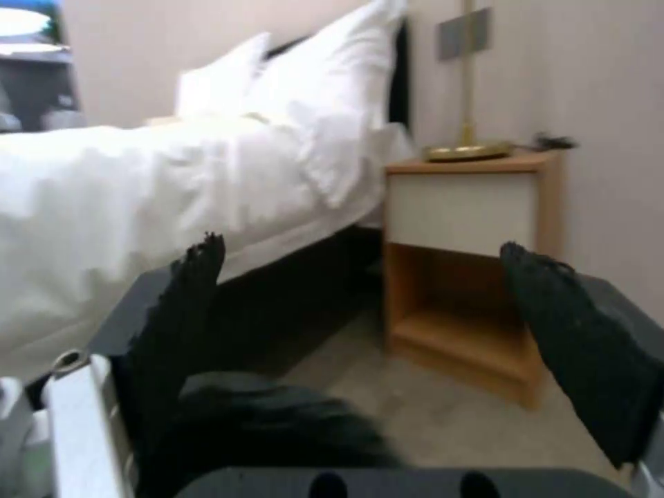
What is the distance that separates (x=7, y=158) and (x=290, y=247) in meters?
0.465

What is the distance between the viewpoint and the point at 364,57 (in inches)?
44.18

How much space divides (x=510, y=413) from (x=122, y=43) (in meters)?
2.667

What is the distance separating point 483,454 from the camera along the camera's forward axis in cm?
71.0

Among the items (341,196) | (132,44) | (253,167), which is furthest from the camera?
(132,44)

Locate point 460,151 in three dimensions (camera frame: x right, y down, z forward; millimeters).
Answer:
(315, -183, 826)

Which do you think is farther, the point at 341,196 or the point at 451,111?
the point at 451,111

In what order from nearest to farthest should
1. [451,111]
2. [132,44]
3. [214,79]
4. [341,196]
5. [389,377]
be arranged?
[341,196] → [389,377] → [451,111] → [214,79] → [132,44]

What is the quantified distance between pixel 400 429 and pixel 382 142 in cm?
65.0

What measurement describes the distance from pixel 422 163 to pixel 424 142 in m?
0.410

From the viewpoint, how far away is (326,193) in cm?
77.5

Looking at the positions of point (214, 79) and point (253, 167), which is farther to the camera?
point (214, 79)

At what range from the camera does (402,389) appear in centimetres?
91.3

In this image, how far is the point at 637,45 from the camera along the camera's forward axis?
0.852 m

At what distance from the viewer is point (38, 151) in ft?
1.467

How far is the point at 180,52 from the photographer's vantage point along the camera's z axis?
210.4 cm

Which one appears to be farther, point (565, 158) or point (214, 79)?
point (214, 79)

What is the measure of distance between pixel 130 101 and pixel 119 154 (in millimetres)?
2238

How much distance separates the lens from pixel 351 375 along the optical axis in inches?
39.04

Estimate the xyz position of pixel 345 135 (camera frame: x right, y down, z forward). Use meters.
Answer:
(0.028, -0.196, 0.768)

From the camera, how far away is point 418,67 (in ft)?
4.009

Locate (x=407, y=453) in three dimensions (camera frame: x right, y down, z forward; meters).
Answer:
(0.163, 0.334, 0.733)

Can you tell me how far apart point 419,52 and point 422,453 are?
995mm
